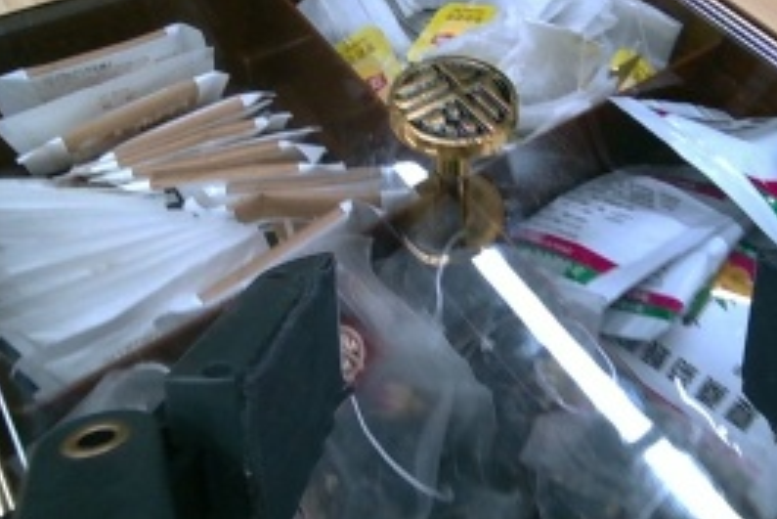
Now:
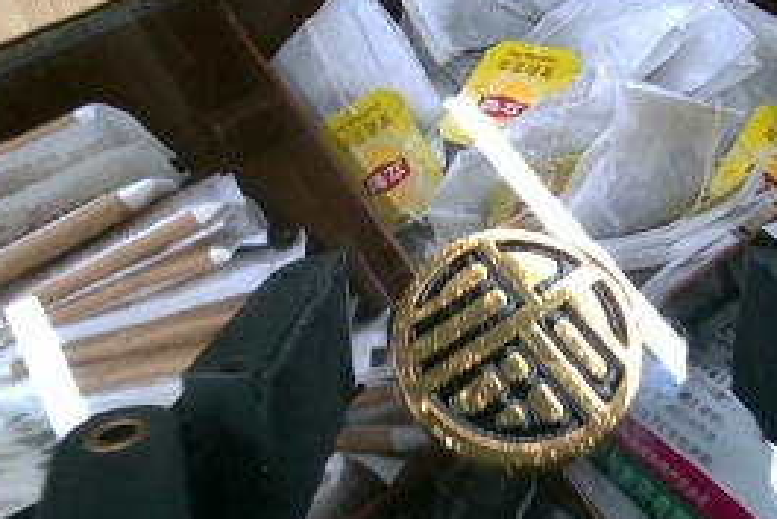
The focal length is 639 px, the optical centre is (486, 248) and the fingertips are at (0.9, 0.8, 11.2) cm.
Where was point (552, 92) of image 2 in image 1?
[480, 24]
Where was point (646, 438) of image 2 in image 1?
[539, 234]
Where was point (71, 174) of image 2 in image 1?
[159, 68]
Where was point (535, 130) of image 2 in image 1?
[468, 43]
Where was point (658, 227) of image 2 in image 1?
[546, 101]
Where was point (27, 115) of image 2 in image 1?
[126, 33]
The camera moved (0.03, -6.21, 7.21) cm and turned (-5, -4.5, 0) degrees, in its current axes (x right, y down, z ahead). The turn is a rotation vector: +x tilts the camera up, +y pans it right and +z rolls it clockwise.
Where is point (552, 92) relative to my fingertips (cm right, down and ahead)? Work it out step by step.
Same point in image 1: (480, 24)
Lens distortion: small
With the camera's turn undone = (480, 24) rotated by (5, 4.5, 0) degrees = (531, -41)
Disparity in y = -41 - 92 = -133 px
Pixels from centre = -41 - 248 = -289 px
Depth = (focal length · move down - pixels from centre · move ahead) / disparity = (639 · (-6.21) - (-289) · 7.21) / (-133) = (-3968.19 - (-2083.69)) / (-133) = -1884.5 / (-133) = 14.2 cm
Right of the camera = (x - centre x) · depth / focal length = (552 - 486) · 14.2 / 639 = 1.5 cm
Down from the camera = (y - centre y) · depth / focal length = (92 - 248) · 14.2 / 639 = -3.5 cm
From the fingertips = (right, down, depth) - fingertips = (1.5, -3.5, 14.2) - (0.9, 0.8, 11.2) = (0.6, -4.3, 3.0) cm
Between the fingers? no
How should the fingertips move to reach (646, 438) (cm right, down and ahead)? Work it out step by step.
Same point in image 1: (539, 234)
Lens distortion: small
With the camera's turn undone = (539, 234) rotated by (5, 4.5, 0) degrees = (590, 178)
Disparity in y = 178 - 438 = -260 px
Pixels from centre = 178 - 248 = -70 px
Depth = (focal length · move down - pixels from centre · move ahead) / disparity = (639 · (-6.21) - (-70) · 7.21) / (-260) = (-3968.19 - (-504.7)) / (-260) = -3463.49 / (-260) = 13.3 cm
Right of the camera = (x - centre x) · depth / focal length = (646 - 486) · 13.3 / 639 = 3.3 cm
Down from the camera = (y - centre y) · depth / focal length = (438 - 248) · 13.3 / 639 = 4.0 cm
From the fingertips = (right, down, depth) - fingertips = (3.3, 4.0, 13.3) - (0.9, 0.8, 11.2) = (2.4, 3.2, 2.1) cm
Between the fingers? no
